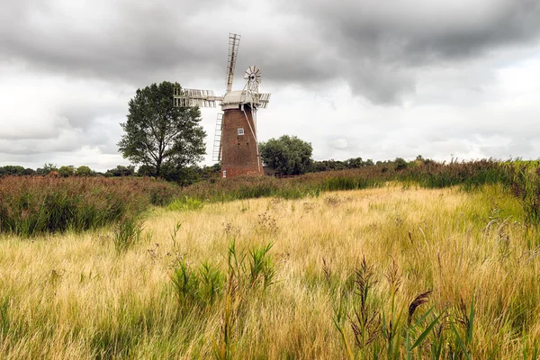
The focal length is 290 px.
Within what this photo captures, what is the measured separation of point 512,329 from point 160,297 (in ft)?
7.75

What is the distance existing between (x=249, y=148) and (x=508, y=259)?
29661mm

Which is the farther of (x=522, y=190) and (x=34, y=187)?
(x=34, y=187)

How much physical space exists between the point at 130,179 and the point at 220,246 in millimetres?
15282

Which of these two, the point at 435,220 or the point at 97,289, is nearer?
the point at 97,289

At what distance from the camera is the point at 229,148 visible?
32.0 m

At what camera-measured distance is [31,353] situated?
59.1 inches

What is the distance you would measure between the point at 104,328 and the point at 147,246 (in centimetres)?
231

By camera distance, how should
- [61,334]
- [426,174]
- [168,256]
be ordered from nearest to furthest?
1. [61,334]
2. [168,256]
3. [426,174]

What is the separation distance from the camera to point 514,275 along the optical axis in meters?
2.23

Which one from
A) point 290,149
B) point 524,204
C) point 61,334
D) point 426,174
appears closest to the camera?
point 61,334

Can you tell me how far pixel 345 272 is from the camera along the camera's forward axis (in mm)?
2689

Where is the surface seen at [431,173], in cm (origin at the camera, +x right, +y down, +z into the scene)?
(679, -28, 1227)

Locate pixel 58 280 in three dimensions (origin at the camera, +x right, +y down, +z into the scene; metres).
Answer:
(-1.86, 0.88, 2.57)

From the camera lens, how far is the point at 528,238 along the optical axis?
325 cm

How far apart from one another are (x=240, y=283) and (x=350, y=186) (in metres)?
13.2

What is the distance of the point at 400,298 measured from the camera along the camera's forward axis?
212 cm

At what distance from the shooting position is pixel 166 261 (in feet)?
10.6

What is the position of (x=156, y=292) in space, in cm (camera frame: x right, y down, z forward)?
(-86, 86, 222)

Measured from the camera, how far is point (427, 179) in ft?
39.0

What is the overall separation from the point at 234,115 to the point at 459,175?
25110 mm

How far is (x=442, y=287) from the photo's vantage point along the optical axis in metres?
2.06

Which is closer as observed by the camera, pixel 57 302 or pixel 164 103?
pixel 57 302
